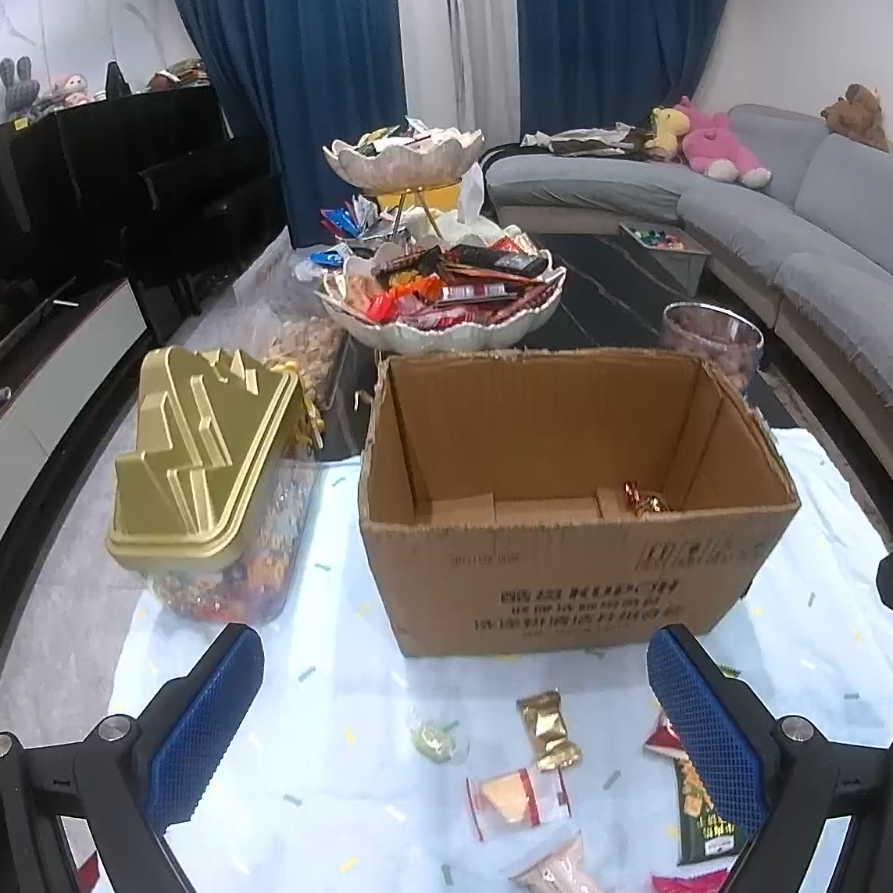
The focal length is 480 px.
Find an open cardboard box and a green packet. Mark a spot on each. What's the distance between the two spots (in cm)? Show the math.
Open cardboard box: at (571, 587), depth ≈ 25.1 cm
Green packet: at (701, 818), depth ≈ 22.0 cm
Gap in the image plane ≈ 17.7 cm
Depth gap = 25.1 − 22.0 = 3.1 cm
Distance = √(gap in the image plane² + depth gap²) = √(17.7² + 3.1²) = 18.0 cm
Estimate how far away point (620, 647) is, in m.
0.32
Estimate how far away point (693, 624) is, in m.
0.30
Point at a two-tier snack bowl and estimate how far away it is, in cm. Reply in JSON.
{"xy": [442, 298], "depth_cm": 46.6}
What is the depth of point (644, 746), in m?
0.27
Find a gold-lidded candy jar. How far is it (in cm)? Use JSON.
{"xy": [204, 462], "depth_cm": 30.0}
